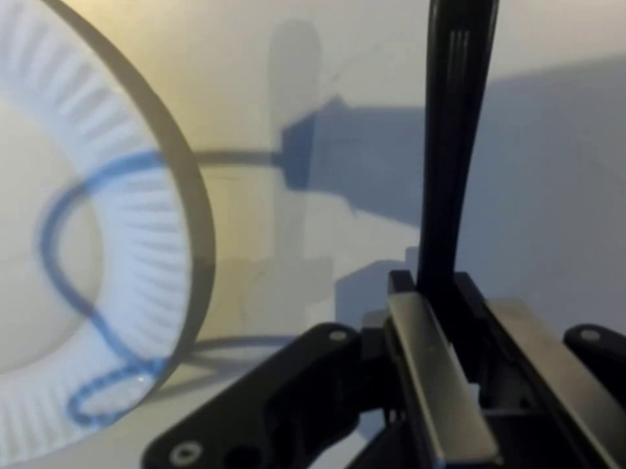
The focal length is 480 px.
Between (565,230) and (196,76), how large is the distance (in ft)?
0.59

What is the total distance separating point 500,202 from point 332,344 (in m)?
0.14

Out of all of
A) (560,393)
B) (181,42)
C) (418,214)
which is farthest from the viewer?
(418,214)

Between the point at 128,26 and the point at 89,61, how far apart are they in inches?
0.79

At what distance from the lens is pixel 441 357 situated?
10.0 cm

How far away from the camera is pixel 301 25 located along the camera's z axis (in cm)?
18.5

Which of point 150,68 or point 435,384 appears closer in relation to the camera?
point 435,384

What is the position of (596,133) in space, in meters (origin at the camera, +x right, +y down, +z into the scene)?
(0.126, -0.045, 0.206)

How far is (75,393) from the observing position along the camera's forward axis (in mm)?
224

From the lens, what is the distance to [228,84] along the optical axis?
192 mm

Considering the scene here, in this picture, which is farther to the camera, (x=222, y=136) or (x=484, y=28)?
(x=222, y=136)

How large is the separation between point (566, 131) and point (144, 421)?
24.6cm

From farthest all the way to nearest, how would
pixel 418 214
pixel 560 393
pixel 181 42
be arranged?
1. pixel 418 214
2. pixel 181 42
3. pixel 560 393

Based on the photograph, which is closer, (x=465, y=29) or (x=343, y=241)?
(x=465, y=29)

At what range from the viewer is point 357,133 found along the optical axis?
0.20 meters

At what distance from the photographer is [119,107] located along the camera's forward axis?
18.9 cm

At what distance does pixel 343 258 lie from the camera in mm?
222

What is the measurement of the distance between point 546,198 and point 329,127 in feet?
0.35

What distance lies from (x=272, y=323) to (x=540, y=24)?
17.5 centimetres

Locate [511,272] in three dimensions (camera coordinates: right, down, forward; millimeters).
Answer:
(98, 19, 229)

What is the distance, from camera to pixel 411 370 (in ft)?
0.31

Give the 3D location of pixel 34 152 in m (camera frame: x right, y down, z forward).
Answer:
(-0.108, -0.032, 0.194)

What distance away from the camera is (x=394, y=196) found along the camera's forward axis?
212mm
